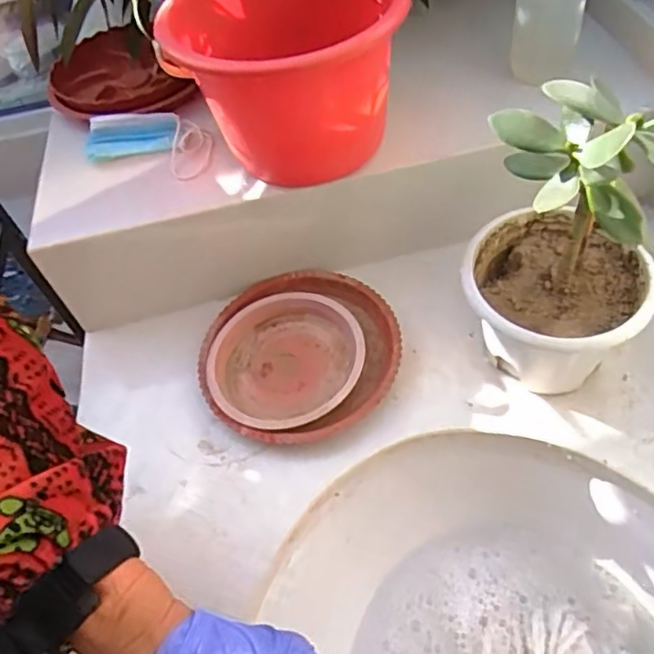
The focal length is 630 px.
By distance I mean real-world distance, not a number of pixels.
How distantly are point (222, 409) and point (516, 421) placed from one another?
9.40 inches

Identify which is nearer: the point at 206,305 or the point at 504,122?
the point at 504,122

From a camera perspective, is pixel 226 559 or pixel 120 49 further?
pixel 120 49

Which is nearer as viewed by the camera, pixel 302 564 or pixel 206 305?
pixel 302 564

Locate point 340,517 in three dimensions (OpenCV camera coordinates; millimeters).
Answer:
(12, 151, 516)

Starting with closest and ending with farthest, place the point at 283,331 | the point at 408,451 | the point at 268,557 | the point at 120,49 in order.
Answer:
the point at 268,557
the point at 408,451
the point at 283,331
the point at 120,49

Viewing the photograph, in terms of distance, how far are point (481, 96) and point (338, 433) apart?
14.60 inches

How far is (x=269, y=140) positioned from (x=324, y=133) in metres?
0.043

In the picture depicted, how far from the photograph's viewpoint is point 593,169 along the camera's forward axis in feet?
1.157

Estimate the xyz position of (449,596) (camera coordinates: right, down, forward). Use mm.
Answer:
(104, 225, 542)

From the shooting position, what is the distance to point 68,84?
61.0cm

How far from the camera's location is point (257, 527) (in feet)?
1.594

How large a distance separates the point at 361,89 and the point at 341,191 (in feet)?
0.397

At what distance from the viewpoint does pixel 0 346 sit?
1.202 feet

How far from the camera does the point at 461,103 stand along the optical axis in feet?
2.114

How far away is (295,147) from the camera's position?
0.484 m

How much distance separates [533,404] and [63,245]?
417mm

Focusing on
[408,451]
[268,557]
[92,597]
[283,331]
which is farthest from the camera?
[283,331]

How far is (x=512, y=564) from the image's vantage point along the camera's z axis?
54.9cm

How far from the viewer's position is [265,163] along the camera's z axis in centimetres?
50.7

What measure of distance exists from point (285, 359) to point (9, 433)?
0.820 feet

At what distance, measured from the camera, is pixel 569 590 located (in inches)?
20.96

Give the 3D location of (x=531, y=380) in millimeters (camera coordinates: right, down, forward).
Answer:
(165, 43, 501)
